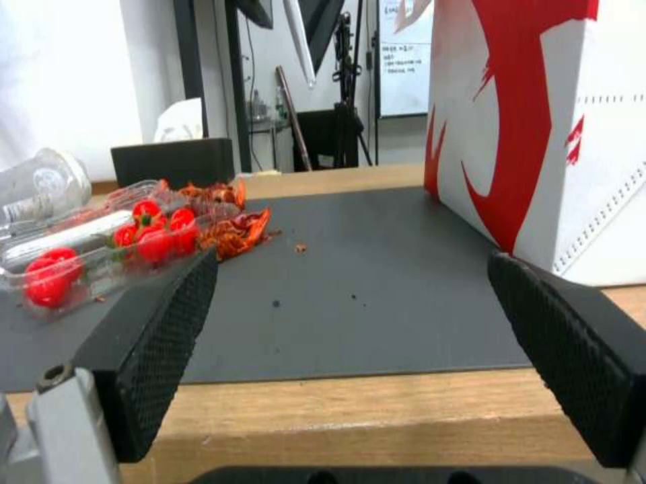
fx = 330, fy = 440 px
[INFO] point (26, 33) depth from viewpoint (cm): 72.0
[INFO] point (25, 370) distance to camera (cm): 21.4
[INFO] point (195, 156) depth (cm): 68.8
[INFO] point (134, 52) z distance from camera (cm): 76.8
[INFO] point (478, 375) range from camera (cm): 18.0
